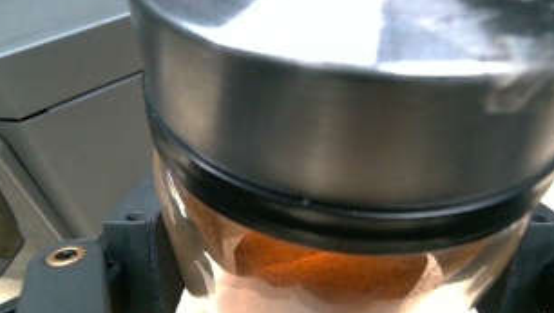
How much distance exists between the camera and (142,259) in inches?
2.87

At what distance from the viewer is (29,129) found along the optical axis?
0.127m

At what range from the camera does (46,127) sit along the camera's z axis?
13.1 cm

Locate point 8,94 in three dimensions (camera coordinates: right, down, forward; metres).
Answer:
(-0.081, -0.019, 0.119)

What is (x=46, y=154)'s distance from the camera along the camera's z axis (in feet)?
0.441

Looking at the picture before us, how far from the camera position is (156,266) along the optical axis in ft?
0.242

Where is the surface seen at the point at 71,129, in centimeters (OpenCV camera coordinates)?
(-7.1, -0.9, 13.7)

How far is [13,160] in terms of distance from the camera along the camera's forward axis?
131mm

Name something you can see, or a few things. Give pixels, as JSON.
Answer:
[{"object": "steel-lidded glass jar", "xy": [370, 151]}]

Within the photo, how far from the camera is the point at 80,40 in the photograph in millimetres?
127

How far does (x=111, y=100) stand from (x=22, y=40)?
0.033 m

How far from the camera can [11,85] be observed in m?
0.119
